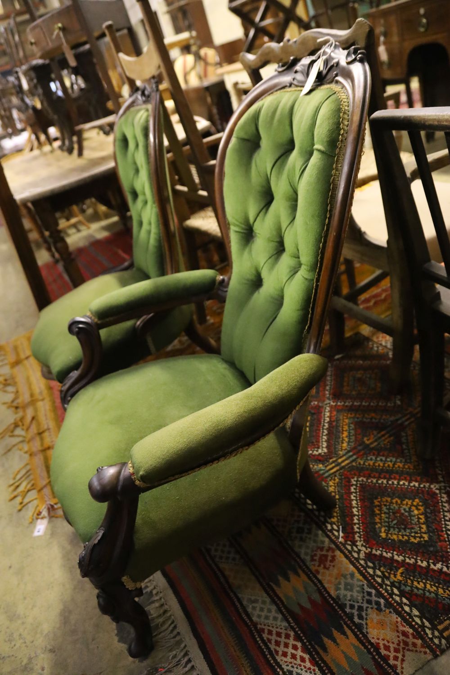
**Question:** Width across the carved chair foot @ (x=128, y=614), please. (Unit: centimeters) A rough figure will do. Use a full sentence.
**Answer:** Edge to edge, the carved chair foot @ (x=128, y=614) spans 6 centimeters.

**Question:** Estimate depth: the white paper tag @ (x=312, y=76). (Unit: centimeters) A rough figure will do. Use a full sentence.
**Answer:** The distance between the lens and the white paper tag @ (x=312, y=76) is 112 centimeters.

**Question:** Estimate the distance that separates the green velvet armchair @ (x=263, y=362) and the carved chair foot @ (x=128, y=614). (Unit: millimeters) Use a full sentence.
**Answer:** The 3D distance between the green velvet armchair @ (x=263, y=362) and the carved chair foot @ (x=128, y=614) comes to 523 millimeters.

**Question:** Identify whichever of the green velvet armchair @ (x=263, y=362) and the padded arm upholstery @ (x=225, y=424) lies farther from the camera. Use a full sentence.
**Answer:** Of the green velvet armchair @ (x=263, y=362) and the padded arm upholstery @ (x=225, y=424), the one sitting further away is the green velvet armchair.

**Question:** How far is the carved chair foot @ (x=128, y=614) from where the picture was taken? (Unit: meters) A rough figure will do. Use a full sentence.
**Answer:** The depth of the carved chair foot @ (x=128, y=614) is 1.17 meters.

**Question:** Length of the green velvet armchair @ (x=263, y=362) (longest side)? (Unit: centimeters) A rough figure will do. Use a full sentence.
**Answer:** Based on the photo, the length of the green velvet armchair @ (x=263, y=362) is estimated at 116 centimeters.

